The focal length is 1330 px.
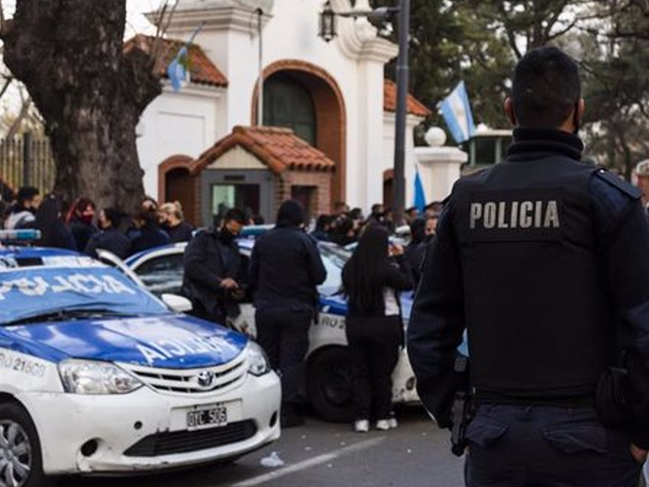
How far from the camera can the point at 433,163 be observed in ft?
94.4

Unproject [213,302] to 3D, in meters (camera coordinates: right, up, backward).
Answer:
(-0.92, -0.49, -11.06)

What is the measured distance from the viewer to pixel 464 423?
3.85 m

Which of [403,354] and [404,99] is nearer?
[403,354]

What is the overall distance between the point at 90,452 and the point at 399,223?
1343 cm

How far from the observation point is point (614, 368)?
3663mm

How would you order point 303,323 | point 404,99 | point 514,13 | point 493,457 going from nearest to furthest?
1. point 493,457
2. point 303,323
3. point 404,99
4. point 514,13

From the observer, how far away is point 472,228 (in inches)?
151

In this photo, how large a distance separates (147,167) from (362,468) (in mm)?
16899

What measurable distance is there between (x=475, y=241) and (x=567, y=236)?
27cm

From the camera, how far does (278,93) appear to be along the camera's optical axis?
30.1m

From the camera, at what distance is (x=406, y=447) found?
9790mm

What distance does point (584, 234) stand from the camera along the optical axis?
12.1 ft

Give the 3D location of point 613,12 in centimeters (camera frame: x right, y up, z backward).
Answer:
(743, 594, -3412)

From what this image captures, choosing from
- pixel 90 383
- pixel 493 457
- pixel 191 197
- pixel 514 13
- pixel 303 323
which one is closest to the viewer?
pixel 493 457

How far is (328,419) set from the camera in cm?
1093

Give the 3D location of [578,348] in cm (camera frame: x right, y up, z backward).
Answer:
(70, -29, -369)

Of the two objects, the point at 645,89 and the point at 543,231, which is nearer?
the point at 543,231

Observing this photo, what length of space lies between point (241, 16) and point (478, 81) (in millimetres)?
24953

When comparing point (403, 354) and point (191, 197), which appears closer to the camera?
point (403, 354)

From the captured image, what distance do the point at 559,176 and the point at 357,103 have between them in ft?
92.5

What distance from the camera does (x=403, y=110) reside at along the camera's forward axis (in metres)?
20.3

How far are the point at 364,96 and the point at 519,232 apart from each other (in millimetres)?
28200
